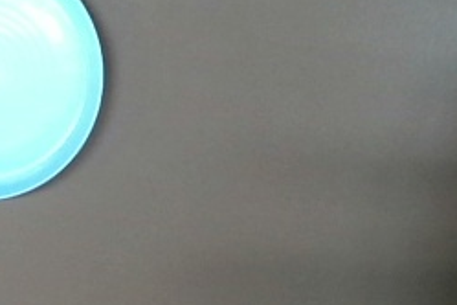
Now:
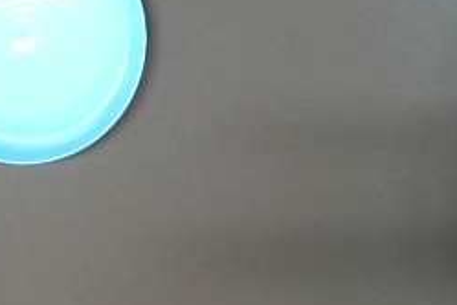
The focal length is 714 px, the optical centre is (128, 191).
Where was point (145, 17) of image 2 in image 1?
[103, 59]
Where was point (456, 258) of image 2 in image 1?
out of view
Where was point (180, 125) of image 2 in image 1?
[135, 169]
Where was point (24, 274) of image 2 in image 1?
out of view
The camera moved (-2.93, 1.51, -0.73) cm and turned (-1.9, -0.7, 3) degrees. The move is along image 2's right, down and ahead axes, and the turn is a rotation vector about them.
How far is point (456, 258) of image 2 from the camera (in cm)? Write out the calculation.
Same point in image 1: out of view, so can't triangulate
Depth ~ 56.1 cm
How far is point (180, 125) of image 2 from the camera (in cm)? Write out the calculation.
Same point in image 1: (135, 169)
Lens distortion: small
Corrected for the turn = (135, 169) rotated by (1.9, 0.7, -3) degrees = (142, 145)
Parallax in x = 142 - 180 = -38 px
Pixels from centre = 142 - 128 = 14 px
Depth = (focal length * move right - pixels from centre * move ahead) / parallax = (714 * (-2.93) - 14 * (-0.73)) / (-38) = (-2092.02 - (-10.22)) / (-38) = -2081.8 / (-38) = 54.8 cm
